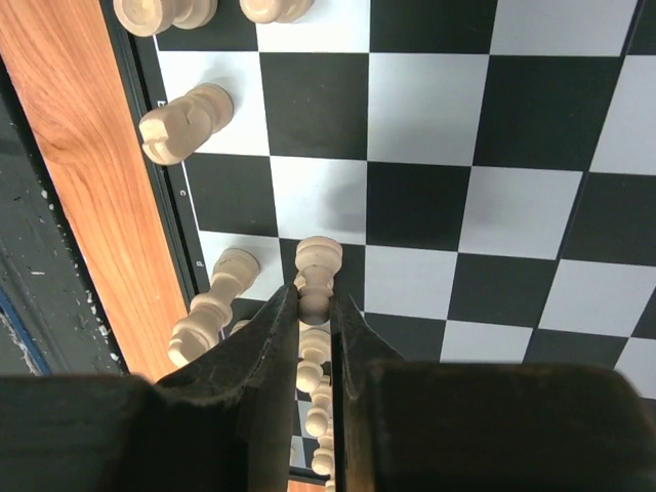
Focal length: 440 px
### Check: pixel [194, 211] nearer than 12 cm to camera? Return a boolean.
false

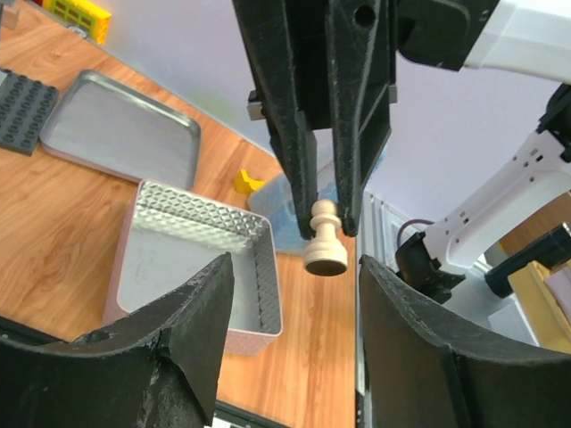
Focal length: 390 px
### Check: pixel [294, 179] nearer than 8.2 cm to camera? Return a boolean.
false

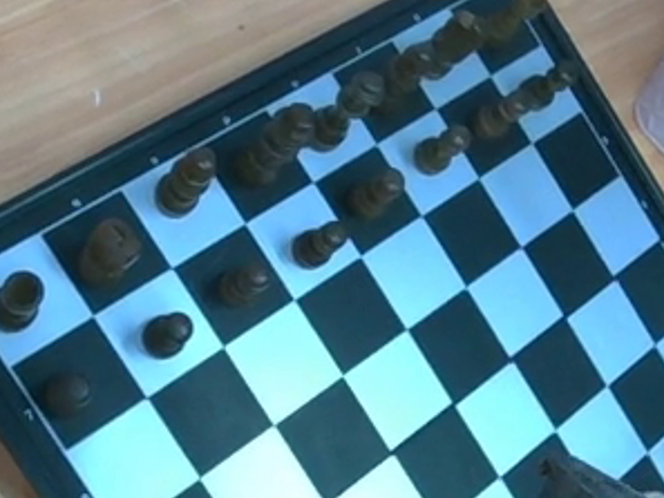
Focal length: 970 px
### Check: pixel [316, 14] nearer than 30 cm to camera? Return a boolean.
false

